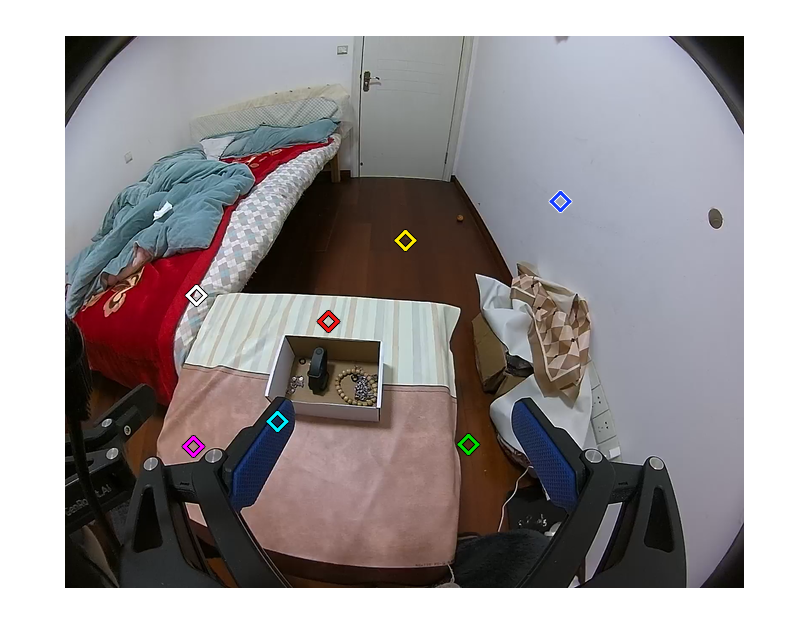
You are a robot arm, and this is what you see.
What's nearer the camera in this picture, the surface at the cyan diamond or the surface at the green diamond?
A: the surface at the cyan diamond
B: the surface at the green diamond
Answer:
A
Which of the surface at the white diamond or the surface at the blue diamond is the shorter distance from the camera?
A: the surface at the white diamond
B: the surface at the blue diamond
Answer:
A
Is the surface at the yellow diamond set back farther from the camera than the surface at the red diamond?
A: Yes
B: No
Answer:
A
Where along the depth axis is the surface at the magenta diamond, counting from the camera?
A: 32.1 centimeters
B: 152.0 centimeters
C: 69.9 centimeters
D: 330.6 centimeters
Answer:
A
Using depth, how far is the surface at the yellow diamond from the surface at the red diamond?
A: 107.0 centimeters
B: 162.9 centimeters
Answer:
A
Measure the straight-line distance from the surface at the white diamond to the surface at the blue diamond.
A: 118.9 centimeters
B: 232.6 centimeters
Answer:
A
